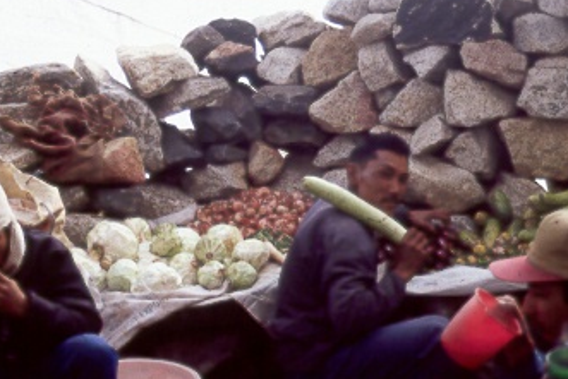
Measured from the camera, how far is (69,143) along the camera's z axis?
17.5ft

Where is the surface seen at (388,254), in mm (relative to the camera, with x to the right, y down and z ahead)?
(418, 263, 3571)

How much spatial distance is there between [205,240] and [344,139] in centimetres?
199

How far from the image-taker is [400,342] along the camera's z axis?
3281mm

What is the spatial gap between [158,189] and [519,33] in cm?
260

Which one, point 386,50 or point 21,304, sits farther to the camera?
point 386,50

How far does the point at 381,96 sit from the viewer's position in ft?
20.7

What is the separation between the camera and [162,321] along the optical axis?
153 inches

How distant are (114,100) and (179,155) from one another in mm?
622

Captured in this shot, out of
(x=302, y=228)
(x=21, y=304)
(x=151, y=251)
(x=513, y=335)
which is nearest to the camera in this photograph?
(x=513, y=335)

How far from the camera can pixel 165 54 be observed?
621 centimetres

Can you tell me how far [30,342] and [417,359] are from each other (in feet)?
4.65

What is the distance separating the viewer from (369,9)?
6363mm

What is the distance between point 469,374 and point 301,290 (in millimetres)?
690

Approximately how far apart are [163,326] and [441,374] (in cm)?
132

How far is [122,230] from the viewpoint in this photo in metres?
4.97

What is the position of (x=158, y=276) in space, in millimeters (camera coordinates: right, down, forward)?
(-631, 441, 4375)

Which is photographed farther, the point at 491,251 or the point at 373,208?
the point at 491,251

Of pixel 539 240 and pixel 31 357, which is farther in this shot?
pixel 31 357

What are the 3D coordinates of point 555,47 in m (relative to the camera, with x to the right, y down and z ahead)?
(1.72, -0.90, 5.77)

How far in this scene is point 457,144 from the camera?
6.02 metres

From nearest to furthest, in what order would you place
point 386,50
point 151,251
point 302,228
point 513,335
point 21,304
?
point 513,335 → point 21,304 → point 302,228 → point 151,251 → point 386,50

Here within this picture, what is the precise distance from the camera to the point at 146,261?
4.90 metres
